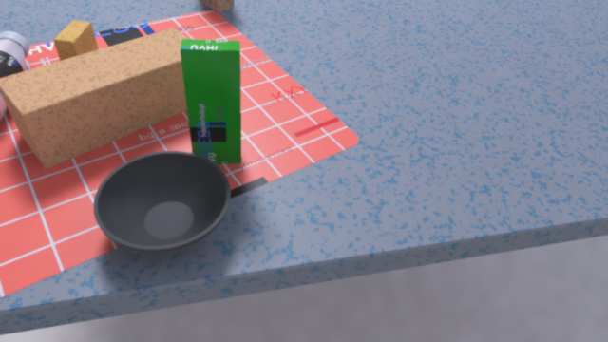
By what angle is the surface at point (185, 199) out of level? 28 deg
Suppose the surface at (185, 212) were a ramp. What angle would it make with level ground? 1 deg
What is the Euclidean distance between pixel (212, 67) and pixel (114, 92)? 106 millimeters
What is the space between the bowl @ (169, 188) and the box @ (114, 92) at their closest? 63 millimeters
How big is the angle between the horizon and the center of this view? 44 deg
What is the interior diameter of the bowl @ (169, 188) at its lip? 90 millimeters
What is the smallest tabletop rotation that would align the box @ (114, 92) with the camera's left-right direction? 44 deg
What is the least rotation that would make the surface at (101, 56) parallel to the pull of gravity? 90 deg
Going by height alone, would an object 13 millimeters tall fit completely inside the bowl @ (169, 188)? Yes
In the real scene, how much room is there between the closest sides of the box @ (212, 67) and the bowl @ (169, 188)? 17 millimeters
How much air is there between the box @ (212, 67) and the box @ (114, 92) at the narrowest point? 56 millimeters
